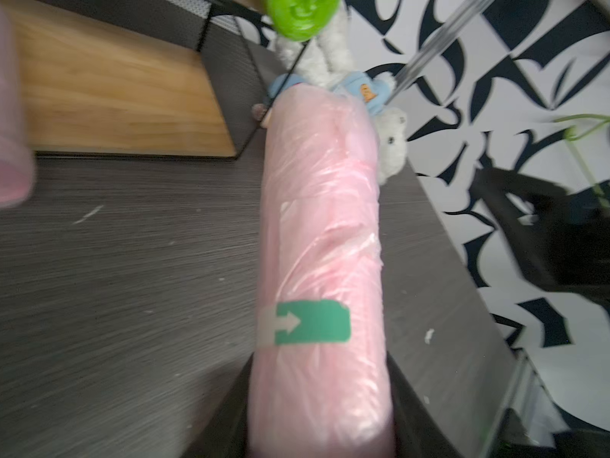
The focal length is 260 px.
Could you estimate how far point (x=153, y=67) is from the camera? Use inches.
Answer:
11.1 in.
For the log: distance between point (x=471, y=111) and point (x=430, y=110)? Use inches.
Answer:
4.1 in.
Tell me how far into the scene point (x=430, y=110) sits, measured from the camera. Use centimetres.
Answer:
68.6 cm.
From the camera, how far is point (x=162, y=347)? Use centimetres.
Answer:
19.8 cm.
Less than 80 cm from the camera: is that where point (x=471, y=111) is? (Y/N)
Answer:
Y.
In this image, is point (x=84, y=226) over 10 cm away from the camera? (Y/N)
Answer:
Y.
